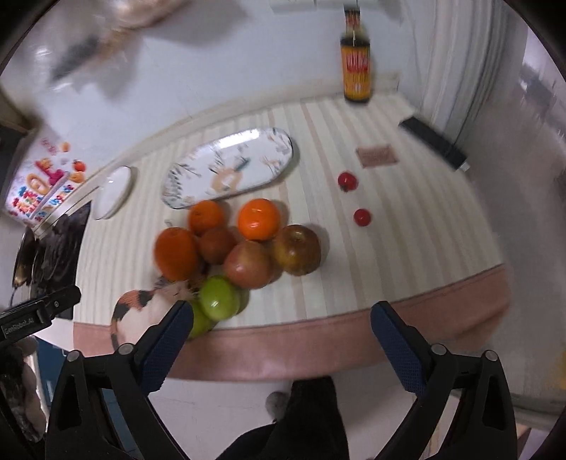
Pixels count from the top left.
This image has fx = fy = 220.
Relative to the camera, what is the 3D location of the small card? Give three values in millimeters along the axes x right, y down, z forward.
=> [179, -157, 356]
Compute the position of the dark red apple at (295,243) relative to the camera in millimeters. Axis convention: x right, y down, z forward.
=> [18, 3, 266]
